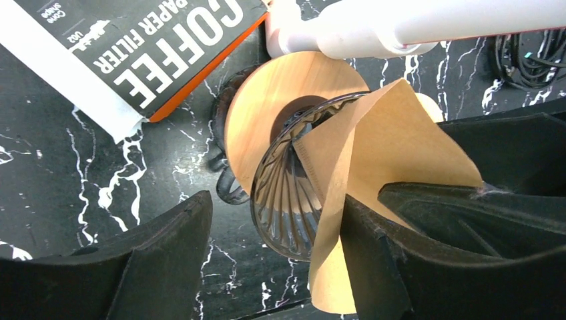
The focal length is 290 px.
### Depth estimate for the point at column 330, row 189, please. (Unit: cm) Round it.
About 12 centimeters.

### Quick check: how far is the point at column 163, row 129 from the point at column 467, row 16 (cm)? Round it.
About 25 centimeters.

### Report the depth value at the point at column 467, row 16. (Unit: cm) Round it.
About 10 centimeters.

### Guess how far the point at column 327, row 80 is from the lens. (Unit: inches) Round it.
About 8 inches.

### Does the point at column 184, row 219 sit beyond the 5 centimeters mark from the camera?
Yes.

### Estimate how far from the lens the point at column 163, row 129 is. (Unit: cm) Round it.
About 27 centimeters.

